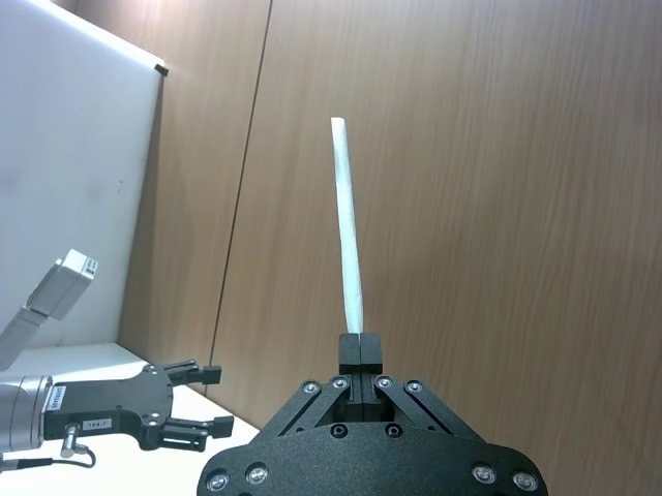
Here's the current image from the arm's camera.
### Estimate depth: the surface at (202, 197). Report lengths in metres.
About 0.825 metres

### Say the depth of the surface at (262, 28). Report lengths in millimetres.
About 754 millimetres

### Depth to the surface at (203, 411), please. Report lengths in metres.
About 0.711 metres

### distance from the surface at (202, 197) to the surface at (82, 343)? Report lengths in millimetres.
About 450 millimetres

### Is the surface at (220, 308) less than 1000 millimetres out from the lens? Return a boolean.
True

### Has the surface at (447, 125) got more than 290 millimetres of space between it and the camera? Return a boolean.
True

